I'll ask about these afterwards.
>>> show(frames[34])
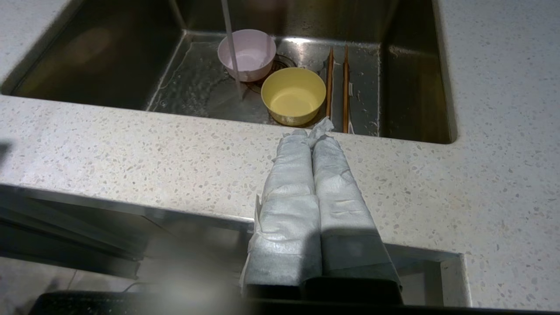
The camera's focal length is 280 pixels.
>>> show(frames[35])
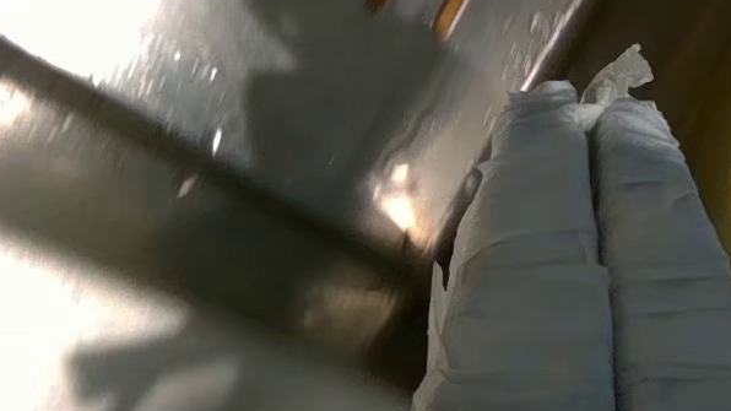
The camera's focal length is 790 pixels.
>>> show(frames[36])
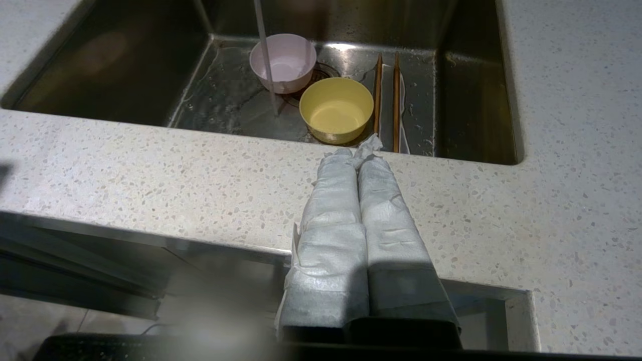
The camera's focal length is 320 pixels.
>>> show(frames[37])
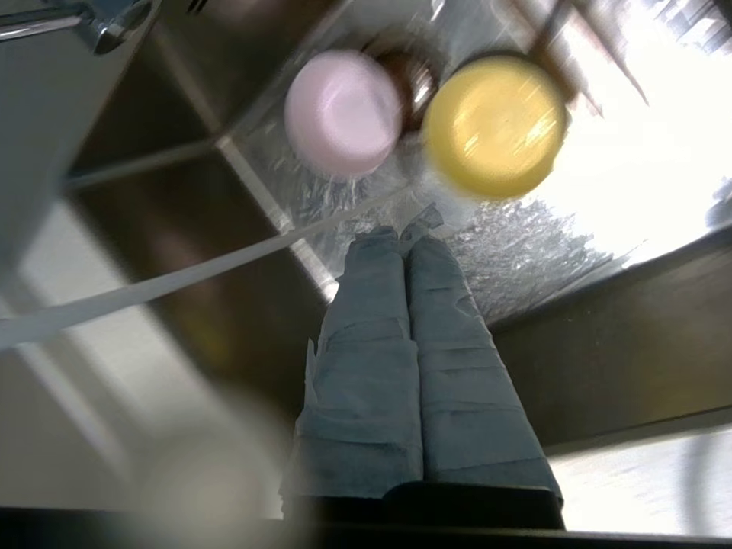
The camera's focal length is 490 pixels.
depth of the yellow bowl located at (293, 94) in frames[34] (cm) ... 57.9
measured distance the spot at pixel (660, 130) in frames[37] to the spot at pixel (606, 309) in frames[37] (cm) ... 16.3
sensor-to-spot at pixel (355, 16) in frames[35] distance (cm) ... 42.4
